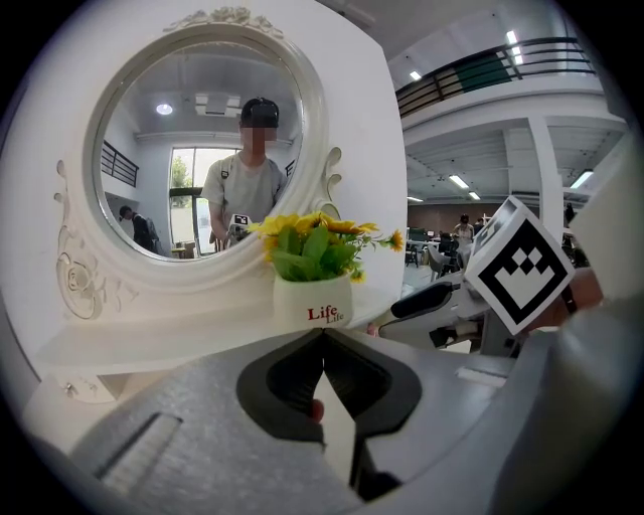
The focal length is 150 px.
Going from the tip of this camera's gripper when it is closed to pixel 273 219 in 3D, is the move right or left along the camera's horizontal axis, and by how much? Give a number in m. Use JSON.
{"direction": "left", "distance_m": 0.066}

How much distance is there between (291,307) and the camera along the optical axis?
0.607ft

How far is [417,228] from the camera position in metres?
4.843

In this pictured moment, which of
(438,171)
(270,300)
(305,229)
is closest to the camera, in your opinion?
(305,229)

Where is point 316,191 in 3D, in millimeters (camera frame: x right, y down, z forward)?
(-10, -132, 297)

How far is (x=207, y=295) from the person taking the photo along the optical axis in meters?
0.228

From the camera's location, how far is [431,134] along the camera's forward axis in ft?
5.567

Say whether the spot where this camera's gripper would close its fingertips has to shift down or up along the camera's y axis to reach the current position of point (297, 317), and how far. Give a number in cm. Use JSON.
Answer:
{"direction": "down", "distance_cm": 2.4}

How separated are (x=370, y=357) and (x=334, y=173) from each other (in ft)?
1.117

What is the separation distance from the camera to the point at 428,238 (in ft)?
15.306

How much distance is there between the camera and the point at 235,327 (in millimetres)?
208

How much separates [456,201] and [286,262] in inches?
244.60

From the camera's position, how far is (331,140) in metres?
0.304

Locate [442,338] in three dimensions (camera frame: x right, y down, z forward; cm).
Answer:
(12.4, 8.5, 12.0)

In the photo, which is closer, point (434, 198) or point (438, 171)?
point (438, 171)

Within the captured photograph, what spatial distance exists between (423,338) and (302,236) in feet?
0.593

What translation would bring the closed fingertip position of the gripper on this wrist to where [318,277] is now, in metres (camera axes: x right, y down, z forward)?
(-0.011, -0.027, 0.080)

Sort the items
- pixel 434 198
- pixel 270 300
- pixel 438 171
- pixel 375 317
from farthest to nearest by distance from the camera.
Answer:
pixel 434 198
pixel 438 171
pixel 270 300
pixel 375 317

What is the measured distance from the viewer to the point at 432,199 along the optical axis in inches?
175.49

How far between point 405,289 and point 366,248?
2.525 m

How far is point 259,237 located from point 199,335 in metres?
0.183

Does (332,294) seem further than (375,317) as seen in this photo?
No

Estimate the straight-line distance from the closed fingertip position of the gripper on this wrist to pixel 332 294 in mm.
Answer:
83

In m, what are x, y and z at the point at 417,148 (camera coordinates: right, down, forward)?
(1.819, -2.052, 2.248)

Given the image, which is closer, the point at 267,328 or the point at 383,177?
the point at 267,328

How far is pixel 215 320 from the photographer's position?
220 millimetres

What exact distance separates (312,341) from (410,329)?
0.359 feet
